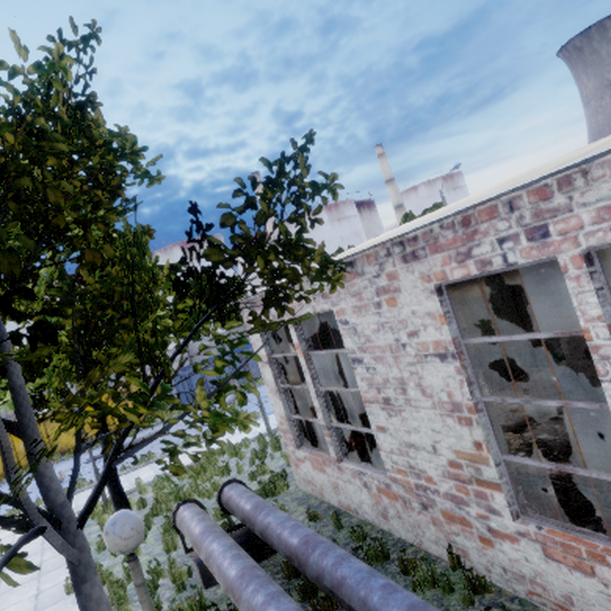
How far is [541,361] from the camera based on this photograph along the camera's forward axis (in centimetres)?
1718

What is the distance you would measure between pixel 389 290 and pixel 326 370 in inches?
249

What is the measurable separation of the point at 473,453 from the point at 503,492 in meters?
0.55

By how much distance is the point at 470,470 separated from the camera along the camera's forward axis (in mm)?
7236

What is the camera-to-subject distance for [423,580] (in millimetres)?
7762

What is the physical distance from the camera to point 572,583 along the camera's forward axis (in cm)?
634

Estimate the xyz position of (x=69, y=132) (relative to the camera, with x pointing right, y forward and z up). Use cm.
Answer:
(-269, 533, 196)

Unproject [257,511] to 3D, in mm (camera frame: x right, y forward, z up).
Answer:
(-901, 8924, -3651)

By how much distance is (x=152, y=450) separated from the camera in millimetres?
22256

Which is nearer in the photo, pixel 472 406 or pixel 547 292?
pixel 472 406

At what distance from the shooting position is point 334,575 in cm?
645

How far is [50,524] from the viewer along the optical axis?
15.6 ft

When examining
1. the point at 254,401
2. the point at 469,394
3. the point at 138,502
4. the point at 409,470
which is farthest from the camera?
the point at 254,401

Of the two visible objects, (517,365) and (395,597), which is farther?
(517,365)

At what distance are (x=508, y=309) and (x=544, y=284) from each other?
338 inches

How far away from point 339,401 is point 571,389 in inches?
243

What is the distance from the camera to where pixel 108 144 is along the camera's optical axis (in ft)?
16.6

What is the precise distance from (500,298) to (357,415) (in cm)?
656

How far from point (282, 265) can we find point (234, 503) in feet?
21.3

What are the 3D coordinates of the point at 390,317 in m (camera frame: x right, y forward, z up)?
(1.21, 7.72, -0.17)

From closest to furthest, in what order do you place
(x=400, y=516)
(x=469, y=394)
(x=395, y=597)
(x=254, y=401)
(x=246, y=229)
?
(x=246, y=229)
(x=395, y=597)
(x=469, y=394)
(x=400, y=516)
(x=254, y=401)

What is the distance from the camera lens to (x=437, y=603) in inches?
291

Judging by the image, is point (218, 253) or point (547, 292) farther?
point (547, 292)
